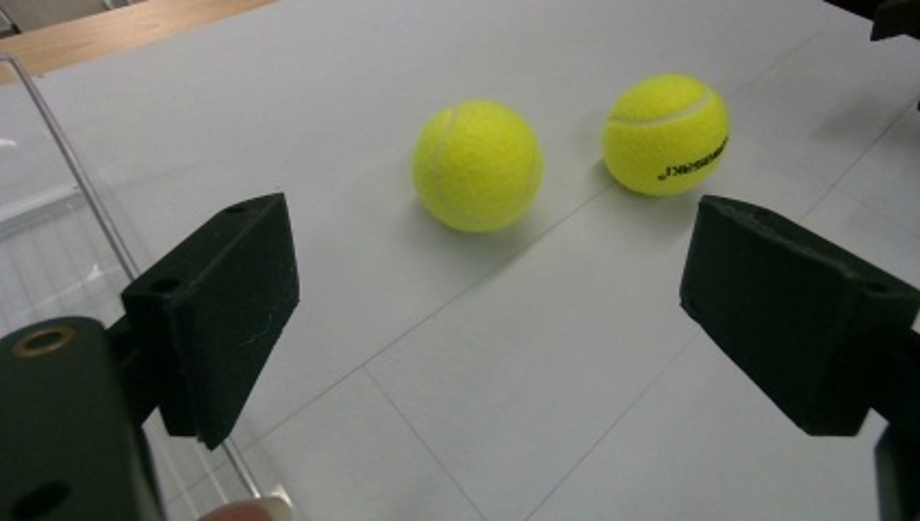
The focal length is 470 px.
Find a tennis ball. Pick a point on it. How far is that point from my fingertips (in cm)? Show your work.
Where the fingertips would meet: pixel (480, 240), depth: about 10.8 cm
Tennis ball: pixel (478, 168), depth: about 21.3 cm
Forward = object depth - fingertip depth = 21.3 - 10.8 = 10.5 cm
Right of the fingertips: about 0.4 cm
Down from the fingertips: about -3.7 cm
Total distance = sqrt(forward^2 + right^2 + down^2) = sqrt(10.5^2 + 0.4^2 + (-3.7)^2) = 11.1 cm
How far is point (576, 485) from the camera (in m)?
0.189
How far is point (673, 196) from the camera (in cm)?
28.9
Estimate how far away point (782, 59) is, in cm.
39.1
